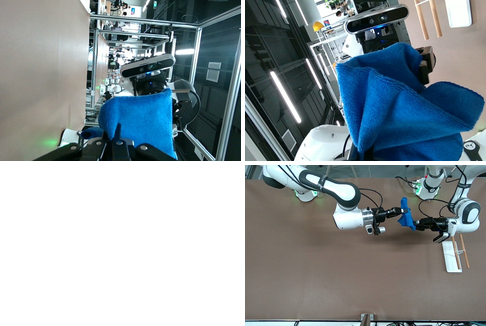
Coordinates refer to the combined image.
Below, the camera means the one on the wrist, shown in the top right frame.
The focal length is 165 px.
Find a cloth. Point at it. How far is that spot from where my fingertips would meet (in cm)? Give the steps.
Where the fingertips would meet: at (362, 150), depth ≈ 16.4 cm
Cloth: at (402, 111), depth ≈ 13.9 cm
Ahead = object depth − fingertip depth = 13.9 − 16.4 = -2.5 cm
Right of the fingertips ≈ 3.5 cm
Down from the fingertips ≈ -4.2 cm
Straight-line distance = √(ahead² + right² + down²) = √((-2.5)² + 3.5² + (-4.2)²) = 6.0 cm
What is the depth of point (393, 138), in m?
0.15
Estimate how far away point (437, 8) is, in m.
0.67
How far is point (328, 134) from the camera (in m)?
0.37
